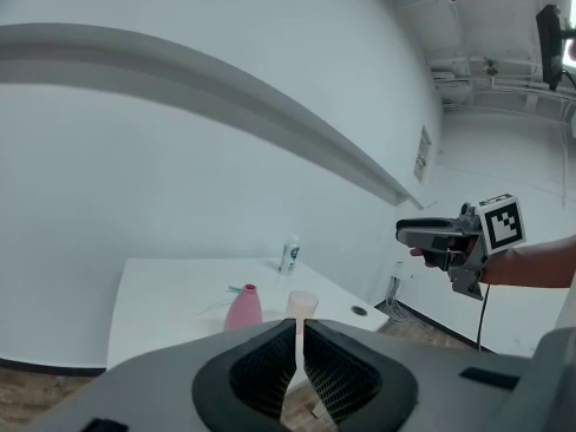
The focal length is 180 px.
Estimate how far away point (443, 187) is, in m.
2.06
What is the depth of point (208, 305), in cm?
44.1
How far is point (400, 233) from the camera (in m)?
0.26
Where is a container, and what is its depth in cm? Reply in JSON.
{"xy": [244, 307], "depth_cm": 31.8}
